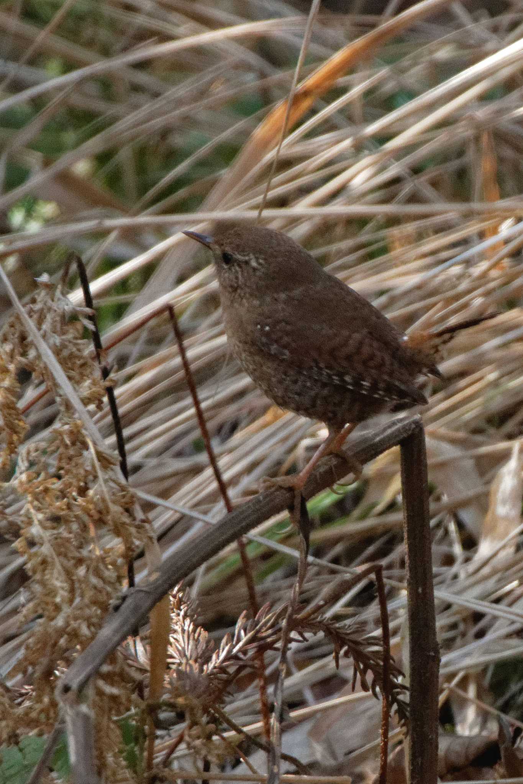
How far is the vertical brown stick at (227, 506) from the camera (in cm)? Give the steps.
Edges: (167, 304), (268, 735)
Actual size ≈ 11.7 cm
Size in pixels = √((268 − 167)² + (735 − 304)²) = 443 px
Focal length ≈ 14600 px
Distance from the camera = focal length × actual size / size in pixels = 14600 × 11.7 / 443 = 385.6 cm
